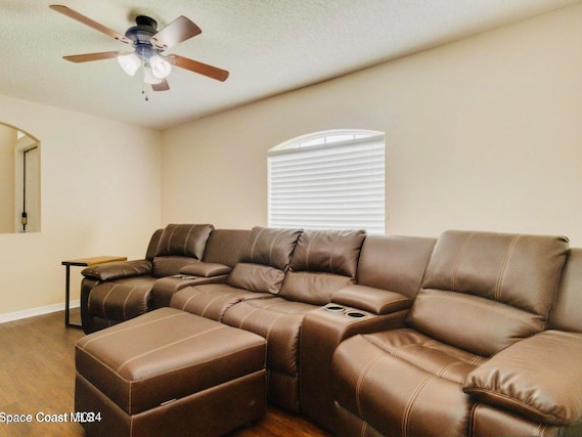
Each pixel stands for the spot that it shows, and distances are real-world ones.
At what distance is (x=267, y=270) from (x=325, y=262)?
0.57 m

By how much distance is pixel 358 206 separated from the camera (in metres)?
3.02

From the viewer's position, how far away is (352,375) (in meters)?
1.45

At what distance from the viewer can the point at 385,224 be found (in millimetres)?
2817

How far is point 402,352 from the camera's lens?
1536mm

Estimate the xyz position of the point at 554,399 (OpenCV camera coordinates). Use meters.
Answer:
(0.76, 0.52, 0.93)

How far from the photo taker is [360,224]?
3.01 meters

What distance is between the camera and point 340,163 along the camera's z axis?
314 centimetres

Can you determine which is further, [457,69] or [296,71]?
[296,71]

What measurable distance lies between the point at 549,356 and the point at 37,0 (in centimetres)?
314

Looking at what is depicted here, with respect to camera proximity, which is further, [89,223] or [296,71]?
[89,223]

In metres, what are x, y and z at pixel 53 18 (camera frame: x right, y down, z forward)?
(-1.57, -1.32, 2.07)

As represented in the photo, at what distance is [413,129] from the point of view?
2.62m

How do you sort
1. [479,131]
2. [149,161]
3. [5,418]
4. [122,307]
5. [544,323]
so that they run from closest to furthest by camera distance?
1. [544,323]
2. [5,418]
3. [479,131]
4. [122,307]
5. [149,161]

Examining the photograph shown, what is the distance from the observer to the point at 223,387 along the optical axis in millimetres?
1626

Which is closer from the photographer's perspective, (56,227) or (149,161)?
(56,227)

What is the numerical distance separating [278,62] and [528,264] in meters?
2.32

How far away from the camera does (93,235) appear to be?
13.9ft

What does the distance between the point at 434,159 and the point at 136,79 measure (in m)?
2.79

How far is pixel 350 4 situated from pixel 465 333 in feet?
6.57

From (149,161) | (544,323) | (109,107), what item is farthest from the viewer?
(149,161)

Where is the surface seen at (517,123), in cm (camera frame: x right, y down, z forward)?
(152, -64, 217)

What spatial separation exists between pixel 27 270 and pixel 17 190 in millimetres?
1615
